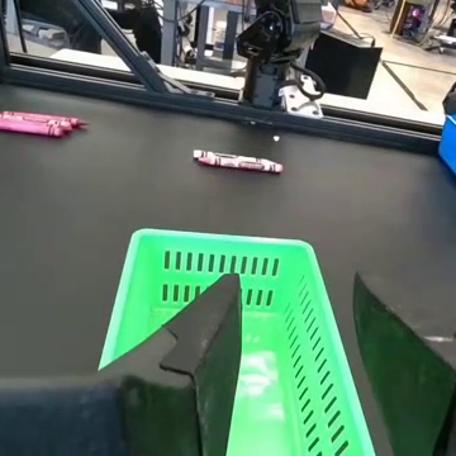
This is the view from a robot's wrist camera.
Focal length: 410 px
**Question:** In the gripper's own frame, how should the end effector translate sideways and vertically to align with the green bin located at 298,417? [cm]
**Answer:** 1.1 centimeters right / 12.0 centimeters down.

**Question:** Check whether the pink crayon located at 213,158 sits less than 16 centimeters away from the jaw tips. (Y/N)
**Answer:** N.

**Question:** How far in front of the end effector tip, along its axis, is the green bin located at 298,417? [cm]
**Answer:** 7.9 centimeters.

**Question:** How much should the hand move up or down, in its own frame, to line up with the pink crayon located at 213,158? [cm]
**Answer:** 3.1 centimeters down.

